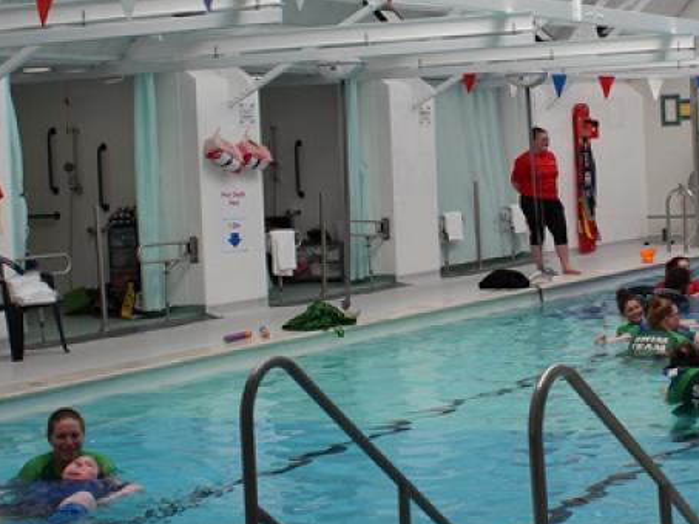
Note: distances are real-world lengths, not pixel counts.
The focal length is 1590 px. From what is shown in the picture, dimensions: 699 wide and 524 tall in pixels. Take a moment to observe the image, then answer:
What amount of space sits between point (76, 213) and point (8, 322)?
5233 mm

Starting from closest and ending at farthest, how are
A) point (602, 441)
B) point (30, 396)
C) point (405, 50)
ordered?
point (602, 441) → point (30, 396) → point (405, 50)

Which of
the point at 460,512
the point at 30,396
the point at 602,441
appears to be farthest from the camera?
the point at 30,396

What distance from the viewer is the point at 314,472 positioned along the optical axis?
8944 millimetres

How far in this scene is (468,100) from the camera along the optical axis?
20.5 metres

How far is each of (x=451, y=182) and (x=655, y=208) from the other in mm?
5829

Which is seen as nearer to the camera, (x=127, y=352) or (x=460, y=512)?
(x=460, y=512)

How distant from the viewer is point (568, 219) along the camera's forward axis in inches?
900

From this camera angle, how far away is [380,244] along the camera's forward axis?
18.8 metres

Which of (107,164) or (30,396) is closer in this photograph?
(30,396)

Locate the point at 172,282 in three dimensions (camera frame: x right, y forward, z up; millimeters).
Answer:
(-1750, 16271, -198)

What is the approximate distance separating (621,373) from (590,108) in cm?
1239

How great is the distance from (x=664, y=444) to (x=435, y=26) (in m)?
5.96

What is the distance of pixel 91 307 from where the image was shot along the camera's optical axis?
17598mm

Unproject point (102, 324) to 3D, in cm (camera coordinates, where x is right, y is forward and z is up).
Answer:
(-216, 1455, -54)

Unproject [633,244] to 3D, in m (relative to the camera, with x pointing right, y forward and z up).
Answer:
(4.26, 23.60, 0.26)

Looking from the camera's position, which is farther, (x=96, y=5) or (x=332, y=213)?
(x=332, y=213)

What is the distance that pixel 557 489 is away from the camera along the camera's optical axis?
813 centimetres

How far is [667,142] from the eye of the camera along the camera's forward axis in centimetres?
2468

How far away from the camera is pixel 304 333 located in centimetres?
1370

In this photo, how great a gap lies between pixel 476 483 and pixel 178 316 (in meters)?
7.64

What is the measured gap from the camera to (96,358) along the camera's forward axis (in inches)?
498

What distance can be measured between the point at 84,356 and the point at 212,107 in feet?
13.2
